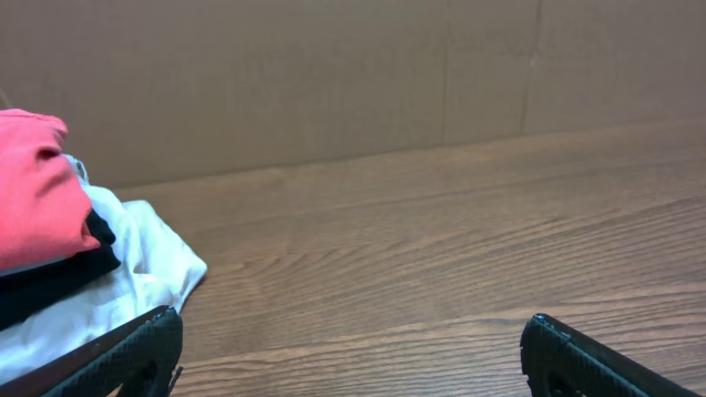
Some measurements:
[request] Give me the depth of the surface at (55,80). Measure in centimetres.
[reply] 52.1 cm
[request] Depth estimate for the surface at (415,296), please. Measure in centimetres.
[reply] 33.0 cm
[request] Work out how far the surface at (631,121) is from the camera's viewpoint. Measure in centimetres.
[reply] 65.0 cm
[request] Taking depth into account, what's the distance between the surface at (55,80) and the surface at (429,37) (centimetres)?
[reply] 55.2 cm
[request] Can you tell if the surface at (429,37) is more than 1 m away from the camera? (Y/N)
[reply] N
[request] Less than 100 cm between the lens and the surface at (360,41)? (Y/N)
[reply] Y
